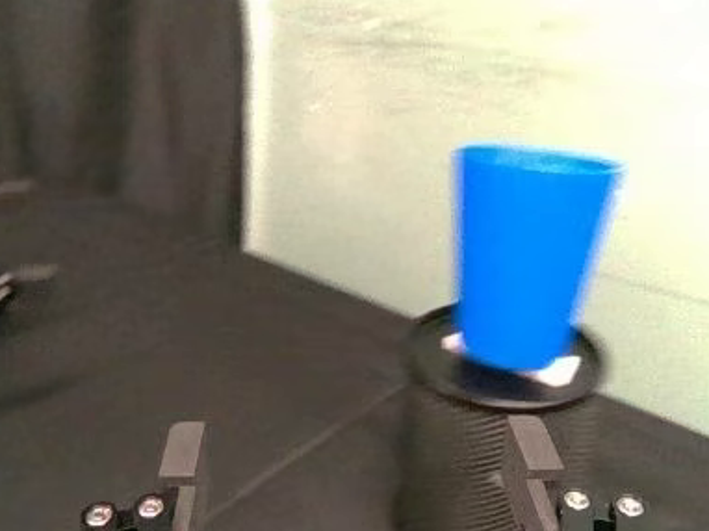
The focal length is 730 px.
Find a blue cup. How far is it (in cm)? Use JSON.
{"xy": [531, 203], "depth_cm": 25.7}
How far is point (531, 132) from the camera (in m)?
0.76
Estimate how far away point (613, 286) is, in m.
0.74
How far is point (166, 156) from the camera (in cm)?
97.9
